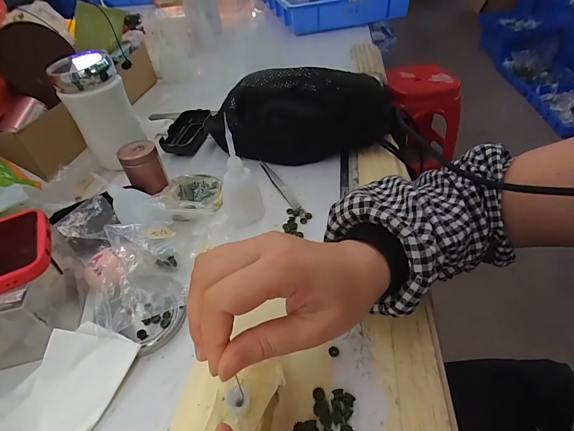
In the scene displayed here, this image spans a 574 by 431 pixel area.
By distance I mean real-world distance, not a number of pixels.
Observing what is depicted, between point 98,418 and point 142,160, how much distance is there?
264 millimetres

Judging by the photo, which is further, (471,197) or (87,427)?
(471,197)

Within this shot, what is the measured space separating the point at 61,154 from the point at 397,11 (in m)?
0.938

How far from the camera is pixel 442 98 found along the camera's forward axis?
1385mm

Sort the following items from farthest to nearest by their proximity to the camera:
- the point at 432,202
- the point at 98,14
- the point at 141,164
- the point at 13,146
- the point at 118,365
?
the point at 98,14, the point at 13,146, the point at 141,164, the point at 432,202, the point at 118,365

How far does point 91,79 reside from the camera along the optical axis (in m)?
0.408

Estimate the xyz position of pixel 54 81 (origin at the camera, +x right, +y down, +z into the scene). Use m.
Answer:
(-0.278, -0.160, 0.396)

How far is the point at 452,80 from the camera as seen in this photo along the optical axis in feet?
4.525

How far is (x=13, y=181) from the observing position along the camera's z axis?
13.84 inches

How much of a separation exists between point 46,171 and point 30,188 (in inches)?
5.37

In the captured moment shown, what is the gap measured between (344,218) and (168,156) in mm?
335

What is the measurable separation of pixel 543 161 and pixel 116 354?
0.397m

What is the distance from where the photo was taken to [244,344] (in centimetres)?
17.2

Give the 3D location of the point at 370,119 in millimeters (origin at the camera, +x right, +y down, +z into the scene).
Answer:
(112, -129, 437)

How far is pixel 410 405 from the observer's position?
0.756 ft

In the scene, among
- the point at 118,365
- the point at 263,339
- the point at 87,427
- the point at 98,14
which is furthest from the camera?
the point at 98,14

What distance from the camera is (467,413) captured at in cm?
39.2

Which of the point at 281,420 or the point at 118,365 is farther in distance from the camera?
the point at 118,365

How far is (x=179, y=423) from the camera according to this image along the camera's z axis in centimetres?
23.5

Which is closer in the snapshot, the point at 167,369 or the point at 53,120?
the point at 167,369

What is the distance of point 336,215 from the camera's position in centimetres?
26.6

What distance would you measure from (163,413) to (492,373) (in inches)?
16.23

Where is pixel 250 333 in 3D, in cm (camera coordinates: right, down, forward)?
(-2.0, 6.4, 17.7)
